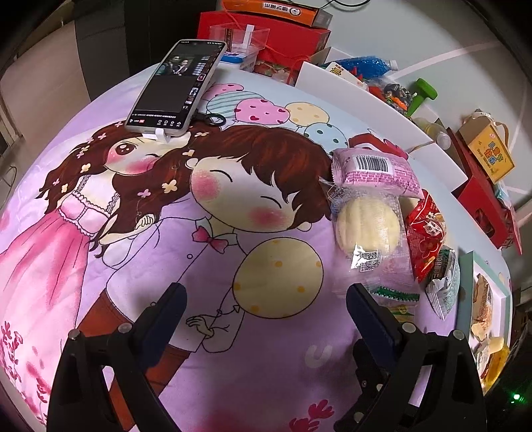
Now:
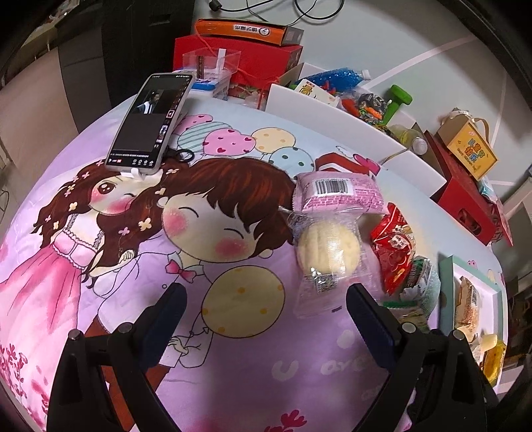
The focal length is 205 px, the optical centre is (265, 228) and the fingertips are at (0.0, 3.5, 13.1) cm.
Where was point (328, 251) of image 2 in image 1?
[372, 227]
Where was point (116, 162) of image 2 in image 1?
[138, 122]
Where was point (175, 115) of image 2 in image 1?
[206, 79]
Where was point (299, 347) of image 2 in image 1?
[334, 330]
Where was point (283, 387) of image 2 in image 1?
[314, 375]
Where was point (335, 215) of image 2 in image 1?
[378, 191]
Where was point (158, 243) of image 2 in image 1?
[185, 207]
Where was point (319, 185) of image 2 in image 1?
[360, 160]
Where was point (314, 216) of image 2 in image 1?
[357, 190]
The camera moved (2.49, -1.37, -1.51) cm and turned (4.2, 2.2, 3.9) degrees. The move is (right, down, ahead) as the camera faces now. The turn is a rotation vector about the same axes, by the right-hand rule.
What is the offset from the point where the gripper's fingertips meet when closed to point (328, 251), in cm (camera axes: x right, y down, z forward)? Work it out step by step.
Same point in image 1: (372, 227)
Lens distortion: too large to triangulate
Depth by eye: about 15.6 cm
Right of the camera: about 5.0 cm
Down from the camera: about 1.8 cm
Offset = (right, down, depth) - fingertips = (5.0, 1.8, 15.6) - (0.0, 3.5, 13.1) = (5.0, -1.7, 2.5) cm
Is that point where the fingertips would close? no
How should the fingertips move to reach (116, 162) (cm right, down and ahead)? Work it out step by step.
Same point in image 1: (138, 122)
Lens distortion: too large to triangulate
Depth by eye: about 18.2 cm
Right of the camera: about -17.2 cm
Down from the camera: about -7.7 cm
Offset = (right, down, depth) - fingertips = (-17.2, -7.7, 18.2) - (0.0, 3.5, 13.1) = (-17.2, -11.2, 5.1) cm
Is that point where the fingertips would close? no
